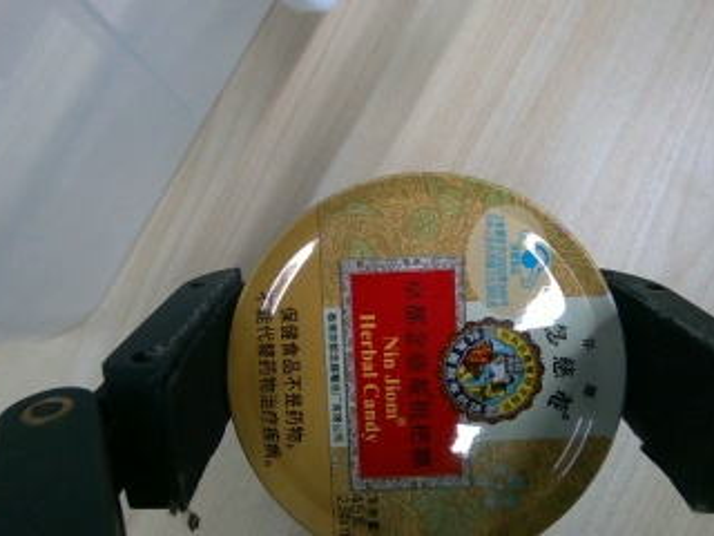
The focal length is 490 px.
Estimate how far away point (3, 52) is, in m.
0.168
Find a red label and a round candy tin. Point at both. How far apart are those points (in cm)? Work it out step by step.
Red label: pixel (402, 300), depth ≈ 7.8 cm
Round candy tin: pixel (429, 349), depth ≈ 7.8 cm
Offset in the image plane ≈ 0.9 cm
Depth offset = 7.8 - 7.8 = 0.0 cm
Total distance = √(offset in the image plane² + depth offset²) = √(0.9² + 0.0²) = 0.9 cm
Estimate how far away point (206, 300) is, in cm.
8.2
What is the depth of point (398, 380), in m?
0.078
